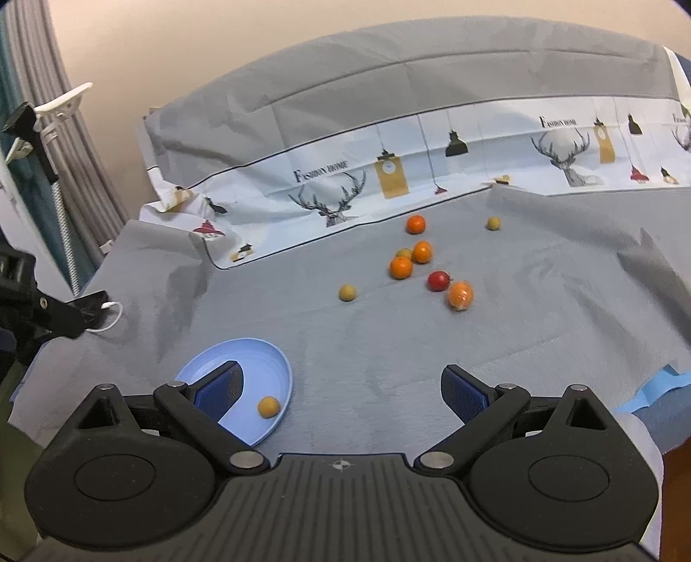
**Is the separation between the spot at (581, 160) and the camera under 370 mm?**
no

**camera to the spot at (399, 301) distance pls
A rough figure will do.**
501 mm

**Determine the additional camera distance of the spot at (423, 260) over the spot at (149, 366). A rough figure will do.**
112 mm

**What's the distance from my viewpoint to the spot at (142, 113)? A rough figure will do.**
792 mm

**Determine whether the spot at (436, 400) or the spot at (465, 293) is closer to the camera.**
the spot at (436, 400)

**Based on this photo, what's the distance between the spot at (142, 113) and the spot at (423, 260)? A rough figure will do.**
982 mm

